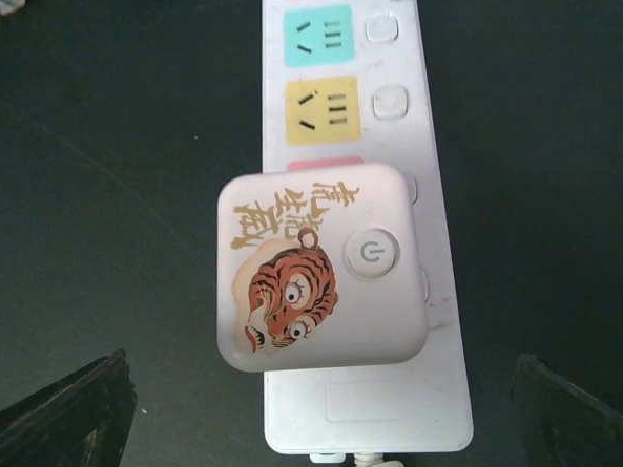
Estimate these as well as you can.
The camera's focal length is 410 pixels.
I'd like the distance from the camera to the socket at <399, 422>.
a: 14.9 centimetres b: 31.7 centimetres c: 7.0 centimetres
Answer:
a
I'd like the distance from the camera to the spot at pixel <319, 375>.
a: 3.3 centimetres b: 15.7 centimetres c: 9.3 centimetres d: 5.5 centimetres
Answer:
b
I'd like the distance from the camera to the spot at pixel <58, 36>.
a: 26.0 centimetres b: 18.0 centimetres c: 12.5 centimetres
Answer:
a
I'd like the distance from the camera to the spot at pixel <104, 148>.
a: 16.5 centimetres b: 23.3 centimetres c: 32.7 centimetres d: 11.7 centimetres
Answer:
b
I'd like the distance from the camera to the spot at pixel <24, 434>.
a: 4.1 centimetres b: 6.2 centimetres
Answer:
b
